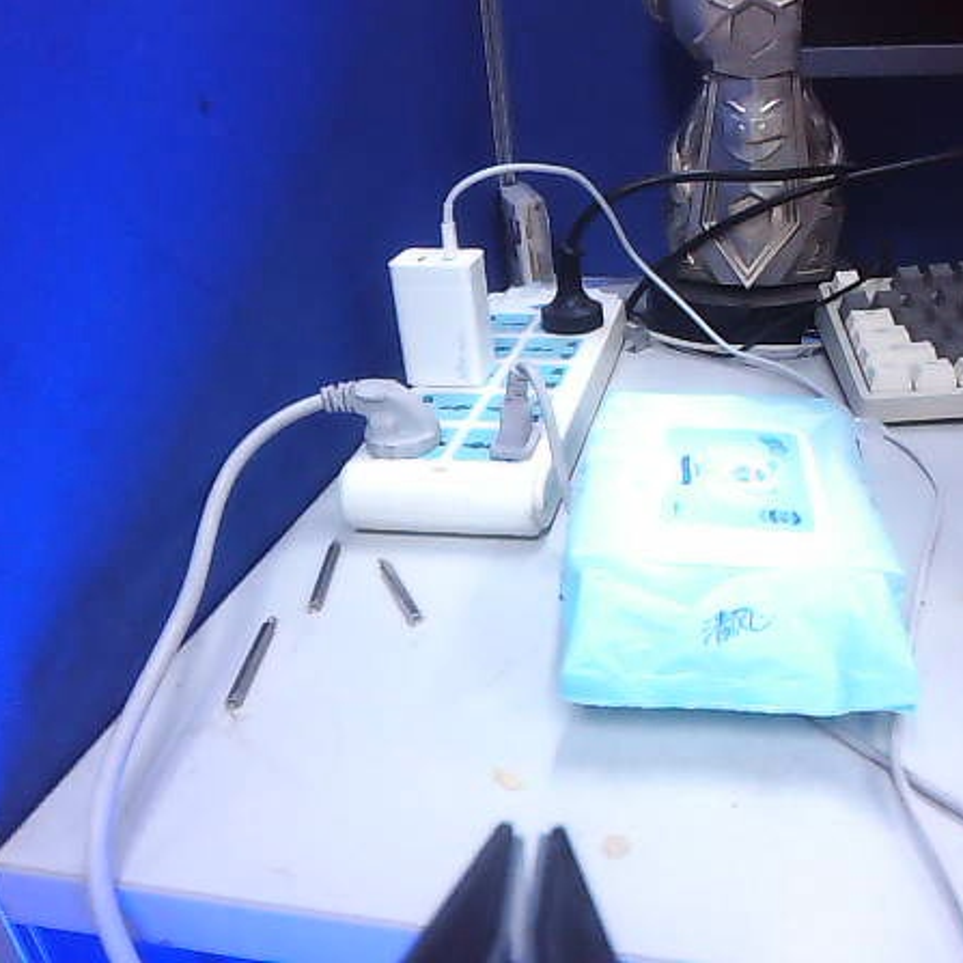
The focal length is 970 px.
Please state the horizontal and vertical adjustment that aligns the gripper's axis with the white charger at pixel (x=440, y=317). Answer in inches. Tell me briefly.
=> Move 3.7 in to the left and 4.3 in down.
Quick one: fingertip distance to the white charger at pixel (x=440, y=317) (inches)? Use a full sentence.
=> The gap between the jaw tips and the white charger at pixel (x=440, y=317) is about 17.5 in.
